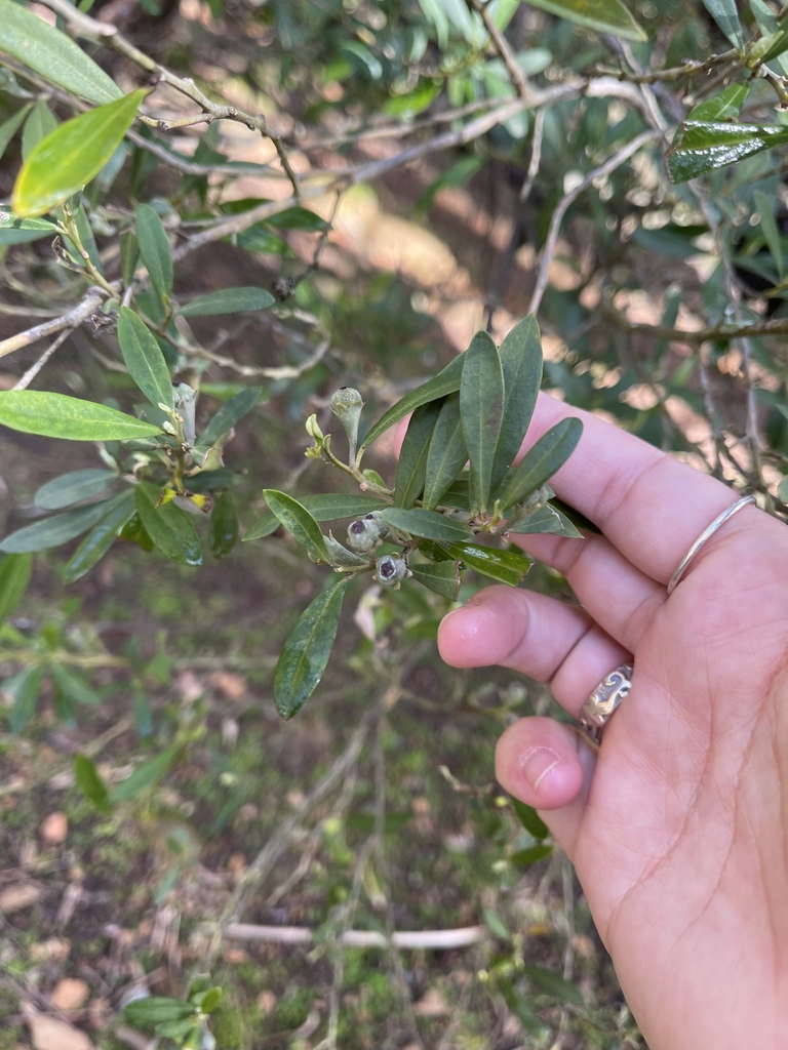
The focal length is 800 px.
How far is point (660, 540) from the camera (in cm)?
12.4
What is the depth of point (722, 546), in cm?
11.9
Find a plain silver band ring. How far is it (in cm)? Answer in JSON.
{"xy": [704, 538], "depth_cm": 12.0}
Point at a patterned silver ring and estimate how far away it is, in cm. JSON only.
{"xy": [605, 700], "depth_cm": 13.4}
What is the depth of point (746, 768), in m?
0.113
